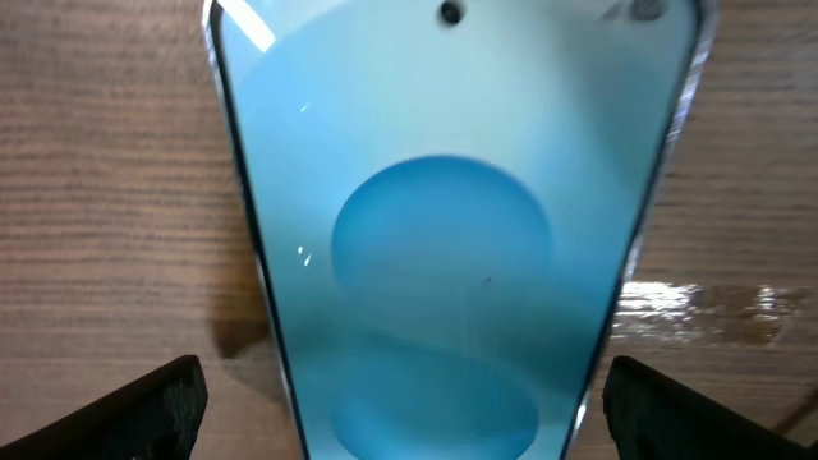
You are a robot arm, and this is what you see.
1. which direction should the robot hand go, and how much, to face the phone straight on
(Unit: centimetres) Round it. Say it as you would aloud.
right: one centimetre and up: six centimetres
